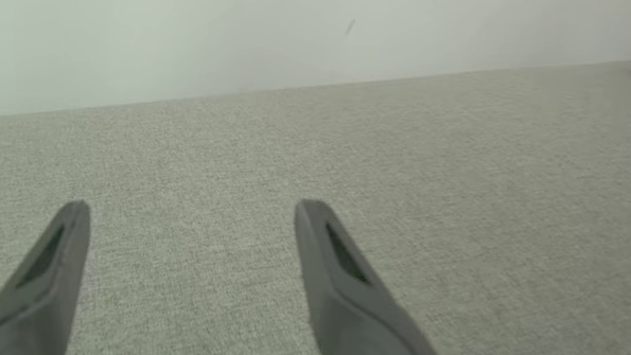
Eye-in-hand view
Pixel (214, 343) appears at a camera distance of 177mm.
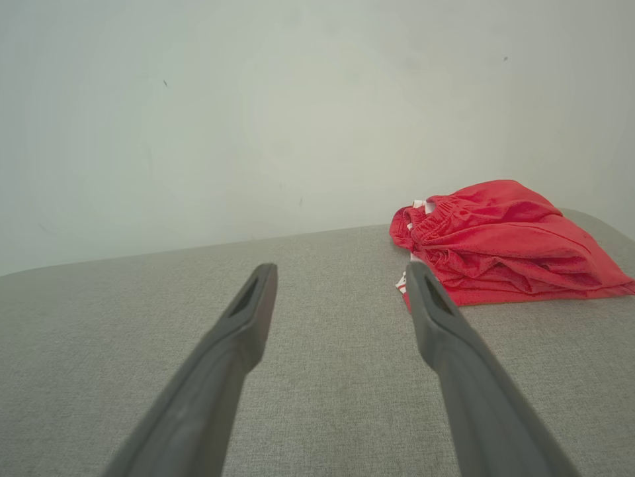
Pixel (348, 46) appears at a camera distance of 501mm.
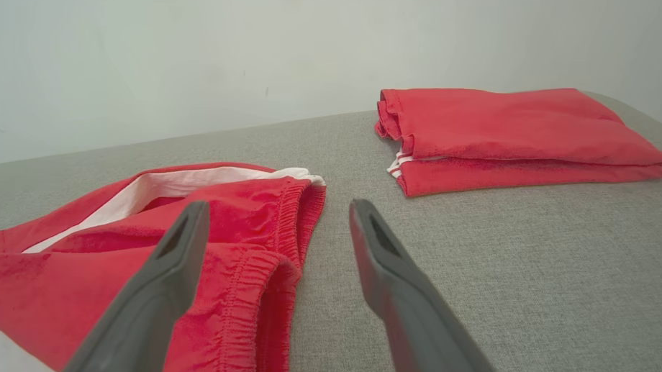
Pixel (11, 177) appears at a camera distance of 417mm.
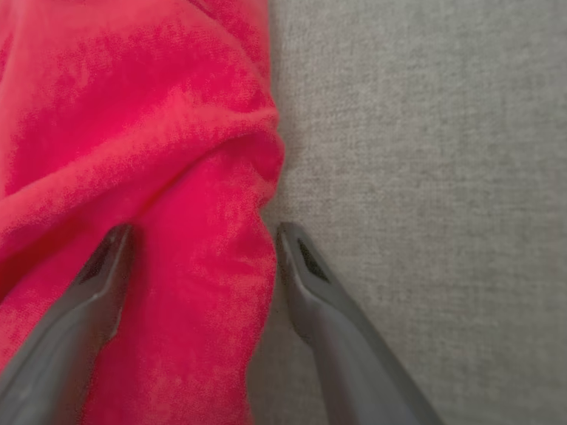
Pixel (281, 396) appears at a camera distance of 98mm.
